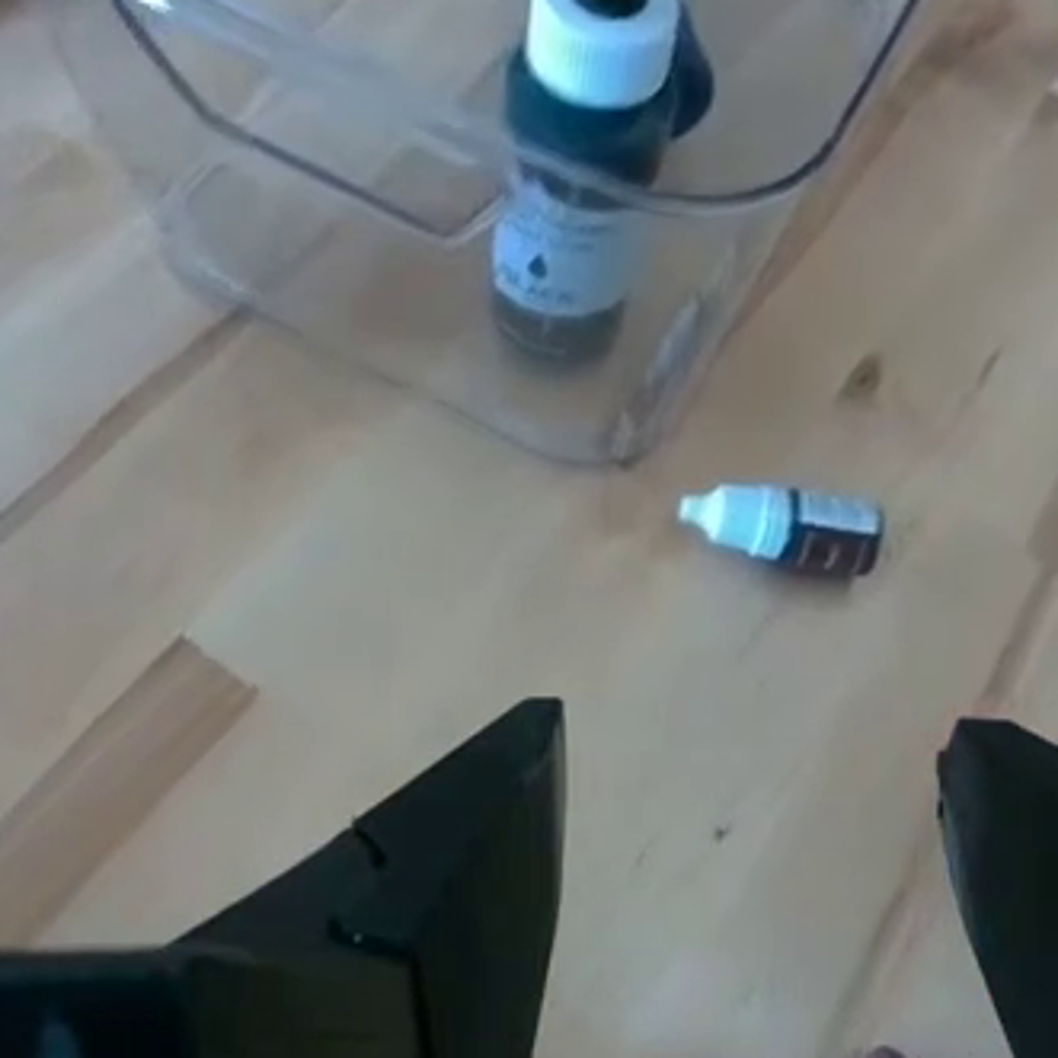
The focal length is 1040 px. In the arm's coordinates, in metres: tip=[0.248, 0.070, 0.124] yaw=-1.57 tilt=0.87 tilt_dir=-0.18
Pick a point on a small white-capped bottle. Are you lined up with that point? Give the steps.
Small white-capped bottle: at (787, 529)
Where the gripper would land if it went straight down: (597, 944)
Offset right in the image ≈ 0.040 m
Offset up in the image ≈ 0.093 m
Image right, in the arm's axes = (cos(yaw), sin(yaw)) = (cos(-1.57), sin(-1.57)) = (0.001, -1.000)
Image up, in the arm's axes = (-sin(yaw), cos(yaw)) = (1.000, 0.001)
Move = offset right · image right + offset up · image up = 0.040 · (0.001, -1.000) + 0.093 · (1.000, 0.001) = (0.093, -0.040) m
New position = tip + move = (0.248, 0.070) + (0.093, -0.040) = (0.341, 0.030) m
Length of the move = √(0.093² + (-0.040)²) = 0.101 m
Lined up (within 0.02 m)? 0.101 ≥ 0.02, so no
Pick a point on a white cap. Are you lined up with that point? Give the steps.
White cap: at (602, 52)
Where the gripper would land if it went straight down: (597, 944)
Offset right in the image ≈ -0.019 m
Offset up in the image ≈ 0.139 m
Image right, in the arm's axes = (cos(yaw), sin(yaw)) = (cos(-1.57), sin(-1.57)) = (0.001, -1.000)
Image up, in the arm's axes = (-sin(yaw), cos(yaw)) = (1.000, 0.001)
Move = offset right · image right + offset up · image up = -0.019 · (0.001, -1.000) + 0.139 · (1.000, 0.001) = (0.139, 0.019) m
New position = tip + move = (0.248, 0.070) + (0.139, 0.019) = (0.387, 0.089) m
Length of the move = √(0.139² + 0.019²) = 0.140 m
Lined up (within 0.02 m)? 0.140 ≥ 0.02, so no
